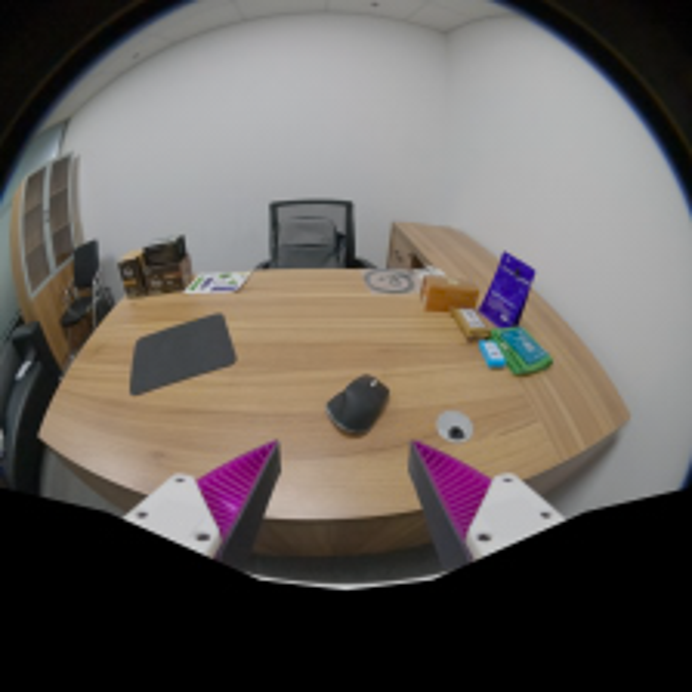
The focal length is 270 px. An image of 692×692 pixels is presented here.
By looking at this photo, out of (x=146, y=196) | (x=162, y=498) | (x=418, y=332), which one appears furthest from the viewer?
(x=146, y=196)

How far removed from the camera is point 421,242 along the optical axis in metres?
1.212

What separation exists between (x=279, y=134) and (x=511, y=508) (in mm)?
2023

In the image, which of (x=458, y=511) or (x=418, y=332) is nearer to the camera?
(x=458, y=511)

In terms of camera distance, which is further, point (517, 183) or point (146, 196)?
point (146, 196)

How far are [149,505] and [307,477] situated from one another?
30.8cm

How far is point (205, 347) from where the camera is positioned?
54.0 centimetres

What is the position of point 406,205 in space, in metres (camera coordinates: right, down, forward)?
(0.440, -1.028, 1.773)

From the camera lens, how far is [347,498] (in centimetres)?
32.5

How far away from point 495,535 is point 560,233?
1.156 meters

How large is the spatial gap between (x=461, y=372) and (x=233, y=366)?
0.468 m

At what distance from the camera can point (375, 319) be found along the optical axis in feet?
2.170

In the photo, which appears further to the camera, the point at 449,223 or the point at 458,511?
the point at 449,223

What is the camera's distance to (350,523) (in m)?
0.325

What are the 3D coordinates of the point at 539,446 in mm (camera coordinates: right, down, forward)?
(357, 188, 378)

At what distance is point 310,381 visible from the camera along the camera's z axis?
1.609ft

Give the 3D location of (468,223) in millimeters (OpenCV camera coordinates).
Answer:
(766, -762, 1459)

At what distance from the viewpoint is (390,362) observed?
543 mm

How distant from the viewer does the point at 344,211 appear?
126.5 cm

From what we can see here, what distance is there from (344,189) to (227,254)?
39.76 inches

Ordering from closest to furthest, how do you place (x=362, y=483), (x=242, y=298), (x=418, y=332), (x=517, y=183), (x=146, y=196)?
1. (x=362, y=483)
2. (x=418, y=332)
3. (x=242, y=298)
4. (x=517, y=183)
5. (x=146, y=196)

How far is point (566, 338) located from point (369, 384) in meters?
0.727

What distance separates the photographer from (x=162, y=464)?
32.0 centimetres
